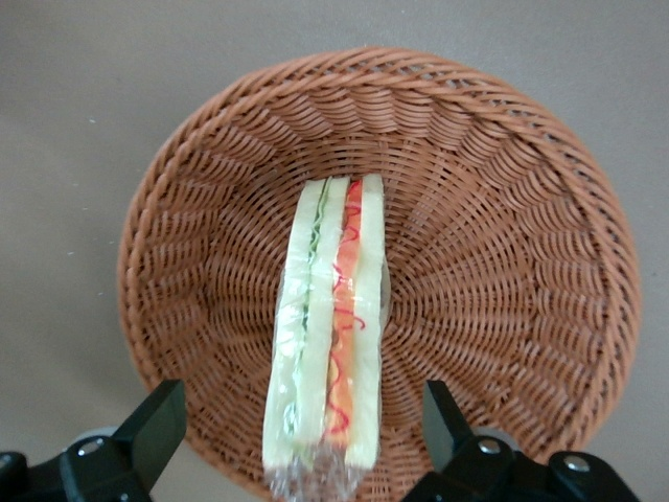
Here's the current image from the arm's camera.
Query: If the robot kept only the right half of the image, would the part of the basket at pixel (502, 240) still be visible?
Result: Yes
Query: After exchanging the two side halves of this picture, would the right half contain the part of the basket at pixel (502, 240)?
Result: No
